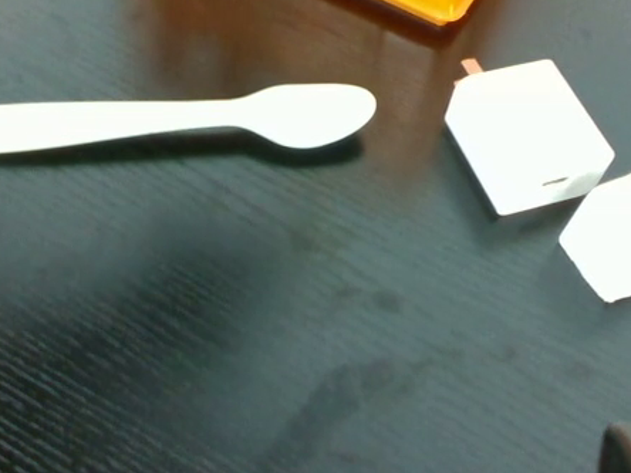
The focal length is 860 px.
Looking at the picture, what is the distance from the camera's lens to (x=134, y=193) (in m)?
0.332

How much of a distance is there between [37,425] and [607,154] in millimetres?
232

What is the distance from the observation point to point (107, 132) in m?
0.343

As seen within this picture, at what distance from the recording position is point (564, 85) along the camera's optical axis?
1.158 ft

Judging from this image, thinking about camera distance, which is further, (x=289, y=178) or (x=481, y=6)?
(x=481, y=6)

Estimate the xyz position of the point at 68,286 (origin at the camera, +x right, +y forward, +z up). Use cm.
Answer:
(-8.7, 30.6, -1.8)

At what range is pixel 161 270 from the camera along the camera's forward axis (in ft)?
1.030

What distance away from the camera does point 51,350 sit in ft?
0.955

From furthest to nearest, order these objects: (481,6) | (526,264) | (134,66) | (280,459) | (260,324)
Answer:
(481,6) → (134,66) → (526,264) → (260,324) → (280,459)

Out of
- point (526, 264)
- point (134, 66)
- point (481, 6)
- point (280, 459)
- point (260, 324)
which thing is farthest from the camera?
point (481, 6)

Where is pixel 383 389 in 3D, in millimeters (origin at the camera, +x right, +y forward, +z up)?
(23, 298, -53)

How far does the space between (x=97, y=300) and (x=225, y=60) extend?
130 mm

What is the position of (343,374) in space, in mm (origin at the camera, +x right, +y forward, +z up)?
(10, 299, -48)

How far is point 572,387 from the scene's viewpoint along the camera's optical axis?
308 millimetres

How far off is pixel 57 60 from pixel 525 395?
232 mm

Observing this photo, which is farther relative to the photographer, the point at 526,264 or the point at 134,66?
the point at 134,66

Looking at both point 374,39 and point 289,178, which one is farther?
point 374,39

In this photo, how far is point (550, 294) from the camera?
329 mm

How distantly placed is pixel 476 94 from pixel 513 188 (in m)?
0.041

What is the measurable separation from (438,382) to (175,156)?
0.447 ft

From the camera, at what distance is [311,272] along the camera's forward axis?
32.1 cm

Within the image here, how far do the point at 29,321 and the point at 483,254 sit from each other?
0.557 ft

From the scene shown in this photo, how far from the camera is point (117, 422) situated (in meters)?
0.280
